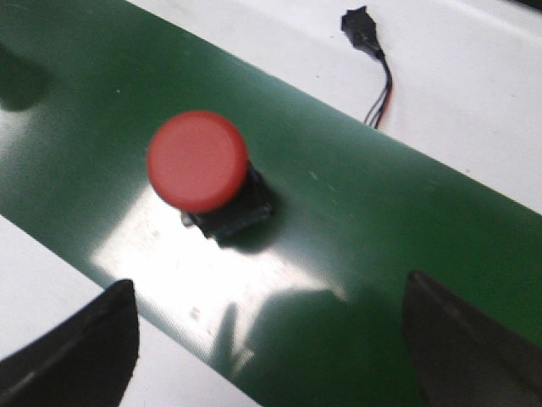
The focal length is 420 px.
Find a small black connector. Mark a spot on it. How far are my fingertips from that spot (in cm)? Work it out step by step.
Where the fingertips would meet: pixel (278, 308), depth ≈ 11.7 cm
Small black connector: pixel (358, 25), depth ≈ 31.4 cm
Forward = object depth - fingertip depth = 31.4 - 11.7 = 19.7 cm
Right of the fingertips ≈ 6.5 cm
Down from the fingertips ≈ -15.7 cm
Straight-line distance = sqrt(forward^2 + right^2 + down^2) = sqrt(19.7^2 + 6.5^2 + (-15.7)^2) = 26.0 cm
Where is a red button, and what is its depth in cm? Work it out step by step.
Pixel: (196, 157)
Edges: (197, 111), (197, 213)
Apparent size = 213 - 111 = 102 px
Real size ≈ 3.6 cm
Distance from the camera = focal length * real size / apparent size = 420 * 3.6 / 102 = 14.8 cm
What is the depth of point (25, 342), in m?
0.281
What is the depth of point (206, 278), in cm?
21.6
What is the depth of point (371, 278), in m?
0.208
